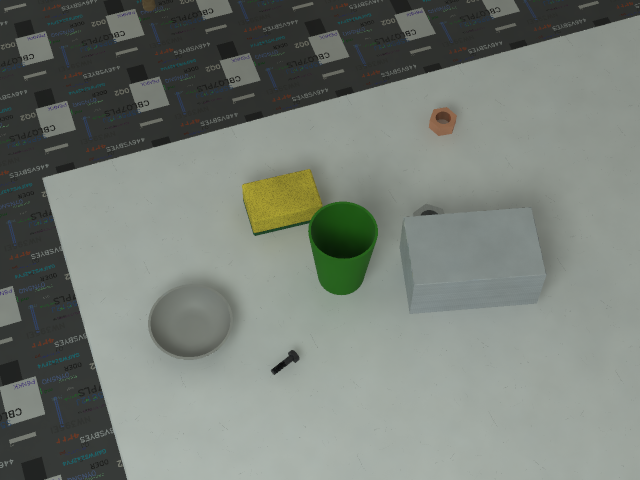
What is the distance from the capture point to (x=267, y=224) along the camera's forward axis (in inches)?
61.17

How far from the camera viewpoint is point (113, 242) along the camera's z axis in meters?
1.56

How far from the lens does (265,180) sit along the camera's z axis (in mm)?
1570

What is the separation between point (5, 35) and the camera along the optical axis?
2.78 metres

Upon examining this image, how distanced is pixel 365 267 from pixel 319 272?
5.7 centimetres

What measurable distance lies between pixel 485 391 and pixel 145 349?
404 mm

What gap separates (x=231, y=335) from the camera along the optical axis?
4.912 ft

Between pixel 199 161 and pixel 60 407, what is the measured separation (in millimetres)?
866

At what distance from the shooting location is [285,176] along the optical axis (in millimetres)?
1573

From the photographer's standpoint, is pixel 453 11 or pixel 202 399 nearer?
pixel 202 399

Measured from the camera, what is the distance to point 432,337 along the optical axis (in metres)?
1.50

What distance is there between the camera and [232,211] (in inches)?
62.53

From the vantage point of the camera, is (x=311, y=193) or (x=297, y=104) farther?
(x=297, y=104)

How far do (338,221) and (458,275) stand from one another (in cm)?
15.8

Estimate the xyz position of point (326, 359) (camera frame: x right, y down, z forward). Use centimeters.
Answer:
(0.8, 14.1, 148.2)

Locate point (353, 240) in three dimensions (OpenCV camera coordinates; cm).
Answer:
(4.1, 0.1, 152.2)
